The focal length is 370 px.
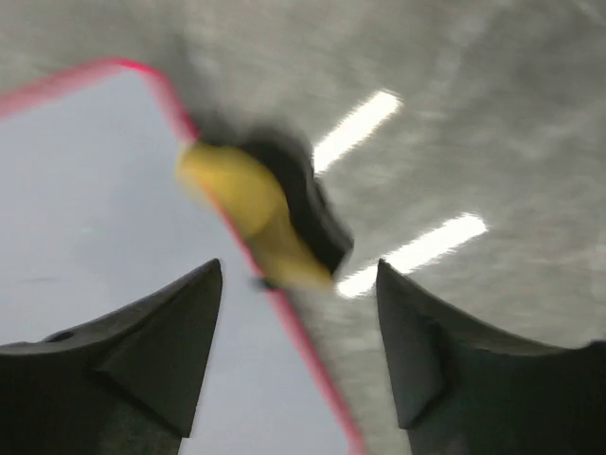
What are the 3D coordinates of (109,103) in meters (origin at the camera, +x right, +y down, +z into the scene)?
(-0.162, -0.098, 0.297)

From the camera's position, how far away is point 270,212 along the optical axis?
0.976 ft

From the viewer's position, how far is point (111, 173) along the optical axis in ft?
1.002

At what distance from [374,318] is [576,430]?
0.285 m

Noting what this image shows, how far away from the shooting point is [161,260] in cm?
32.3

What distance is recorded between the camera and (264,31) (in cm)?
26.9

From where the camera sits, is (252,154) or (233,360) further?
(233,360)

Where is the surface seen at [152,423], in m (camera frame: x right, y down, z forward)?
(-0.037, 0.047, 0.087)

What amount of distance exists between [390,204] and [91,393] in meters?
0.236

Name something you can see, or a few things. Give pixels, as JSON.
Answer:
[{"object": "blurred yellow-and-black eraser", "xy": [256, 213]}]

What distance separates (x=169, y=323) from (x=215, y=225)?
0.235 m

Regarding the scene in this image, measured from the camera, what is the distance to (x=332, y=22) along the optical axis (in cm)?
24.5

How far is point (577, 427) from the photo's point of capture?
0.040 meters

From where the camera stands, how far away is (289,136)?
292 millimetres

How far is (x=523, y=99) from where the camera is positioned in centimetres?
21.2

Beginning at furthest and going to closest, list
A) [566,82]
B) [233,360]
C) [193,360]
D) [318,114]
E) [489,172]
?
1. [233,360]
2. [318,114]
3. [489,172]
4. [566,82]
5. [193,360]

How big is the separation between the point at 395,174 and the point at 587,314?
0.154m

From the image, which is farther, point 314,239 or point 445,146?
point 314,239
